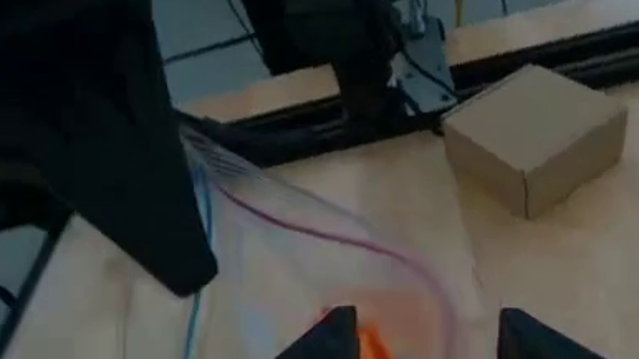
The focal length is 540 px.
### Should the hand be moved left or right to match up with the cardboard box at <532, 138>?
Going by the photo, right.

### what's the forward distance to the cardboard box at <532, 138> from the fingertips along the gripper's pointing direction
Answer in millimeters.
322 mm from the fingertips.

